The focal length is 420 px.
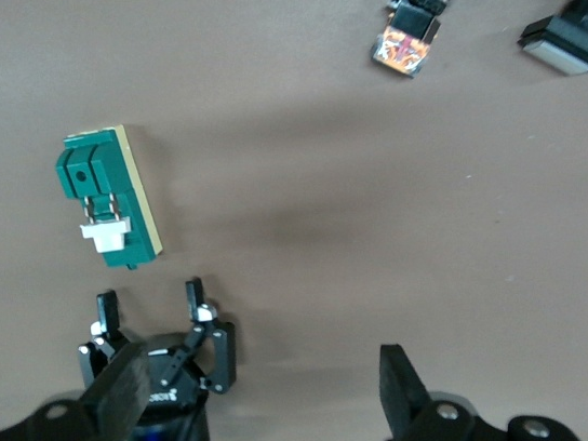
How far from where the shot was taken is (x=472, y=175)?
342 mm

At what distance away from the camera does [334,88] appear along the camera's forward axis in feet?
1.068

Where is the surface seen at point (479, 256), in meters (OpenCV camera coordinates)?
(0.163, 0.032, 0.368)

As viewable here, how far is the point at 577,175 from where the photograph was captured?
1.095 ft

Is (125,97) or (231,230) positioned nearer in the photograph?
(125,97)

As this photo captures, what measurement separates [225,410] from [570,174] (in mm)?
409

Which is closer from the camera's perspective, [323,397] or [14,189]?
[14,189]

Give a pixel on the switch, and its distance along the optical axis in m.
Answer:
[110, 199], 0.340 m

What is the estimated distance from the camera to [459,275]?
37.6 cm

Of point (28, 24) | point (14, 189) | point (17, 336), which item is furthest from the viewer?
point (17, 336)

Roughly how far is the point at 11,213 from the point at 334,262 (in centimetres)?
31.2

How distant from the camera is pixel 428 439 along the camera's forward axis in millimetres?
98

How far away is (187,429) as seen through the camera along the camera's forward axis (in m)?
0.340

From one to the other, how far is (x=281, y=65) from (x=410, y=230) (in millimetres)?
176

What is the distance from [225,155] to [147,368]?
0.724ft

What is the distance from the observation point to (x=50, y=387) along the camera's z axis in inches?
18.81

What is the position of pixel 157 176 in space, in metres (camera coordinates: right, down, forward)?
(-0.121, -0.039, 0.368)

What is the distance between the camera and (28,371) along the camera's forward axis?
471mm
